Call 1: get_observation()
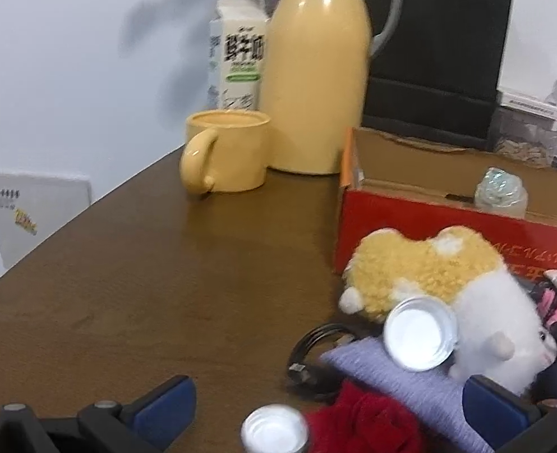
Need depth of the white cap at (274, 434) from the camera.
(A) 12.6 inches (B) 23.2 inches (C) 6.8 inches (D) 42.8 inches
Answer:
C
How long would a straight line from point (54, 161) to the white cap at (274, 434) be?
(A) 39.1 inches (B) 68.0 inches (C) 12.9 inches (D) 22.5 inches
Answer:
A
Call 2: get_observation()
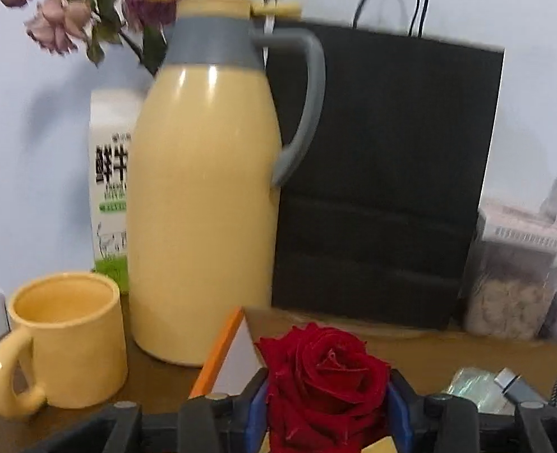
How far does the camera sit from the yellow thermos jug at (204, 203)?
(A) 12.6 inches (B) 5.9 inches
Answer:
A
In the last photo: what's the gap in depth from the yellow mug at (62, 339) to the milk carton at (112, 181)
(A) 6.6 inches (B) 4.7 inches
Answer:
A
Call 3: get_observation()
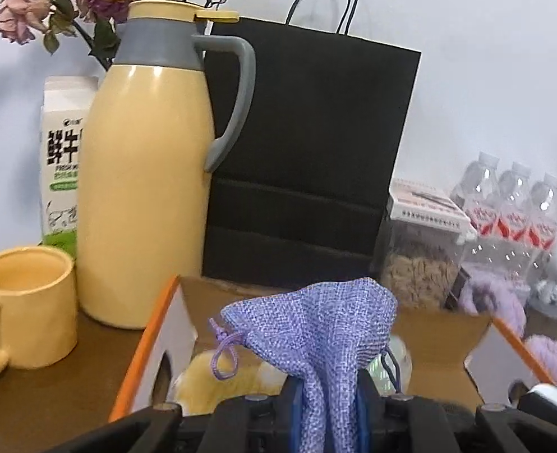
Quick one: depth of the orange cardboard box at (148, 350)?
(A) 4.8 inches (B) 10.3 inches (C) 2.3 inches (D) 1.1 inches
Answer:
B
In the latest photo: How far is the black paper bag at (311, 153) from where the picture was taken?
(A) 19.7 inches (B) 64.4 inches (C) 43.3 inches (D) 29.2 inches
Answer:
A
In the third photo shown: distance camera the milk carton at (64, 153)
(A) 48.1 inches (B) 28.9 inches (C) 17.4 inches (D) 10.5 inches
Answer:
C
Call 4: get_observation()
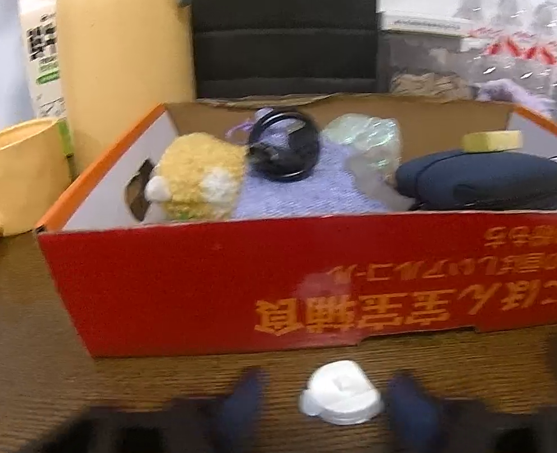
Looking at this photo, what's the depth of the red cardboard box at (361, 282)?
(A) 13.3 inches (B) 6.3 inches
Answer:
B
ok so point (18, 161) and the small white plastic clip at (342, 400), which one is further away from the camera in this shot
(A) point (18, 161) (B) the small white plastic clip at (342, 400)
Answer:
A
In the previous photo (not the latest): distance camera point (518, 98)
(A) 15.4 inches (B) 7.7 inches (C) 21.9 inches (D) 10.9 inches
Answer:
C
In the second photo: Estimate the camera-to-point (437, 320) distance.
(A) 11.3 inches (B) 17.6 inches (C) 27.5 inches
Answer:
B
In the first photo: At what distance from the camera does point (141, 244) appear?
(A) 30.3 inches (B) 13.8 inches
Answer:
B
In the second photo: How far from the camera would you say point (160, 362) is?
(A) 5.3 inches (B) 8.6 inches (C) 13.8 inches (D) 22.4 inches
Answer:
C
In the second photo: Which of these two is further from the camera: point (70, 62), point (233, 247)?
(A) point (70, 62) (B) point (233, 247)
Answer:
A
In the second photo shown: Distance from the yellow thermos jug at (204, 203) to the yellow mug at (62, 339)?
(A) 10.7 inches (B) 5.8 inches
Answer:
B
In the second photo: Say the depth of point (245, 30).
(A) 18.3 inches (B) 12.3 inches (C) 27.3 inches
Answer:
B
